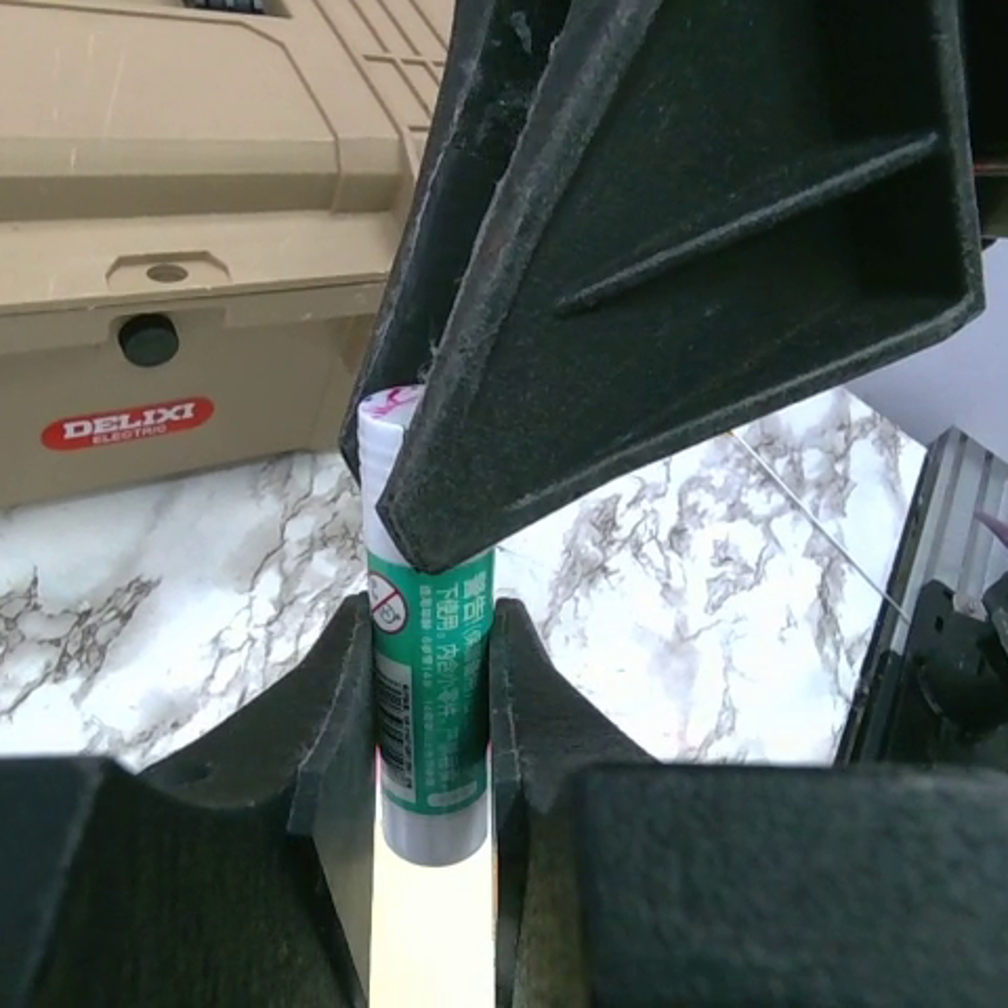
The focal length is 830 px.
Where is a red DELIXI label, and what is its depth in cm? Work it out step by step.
Location: (127, 425)
Opposite edges: (42, 439), (214, 410)
Size in pixels = √((214 − 42)² + (439 − 410)²) = 174 px
Actual size ≈ 7.9 cm
Distance from the camera = focal length × actual size ÷ size in pixels = 830 × 7.9 ÷ 174 = 37.7 cm
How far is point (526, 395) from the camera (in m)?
0.102
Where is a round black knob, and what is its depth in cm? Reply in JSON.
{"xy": [150, 337], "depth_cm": 33.2}
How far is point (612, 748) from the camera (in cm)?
8.0
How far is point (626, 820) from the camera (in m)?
0.033
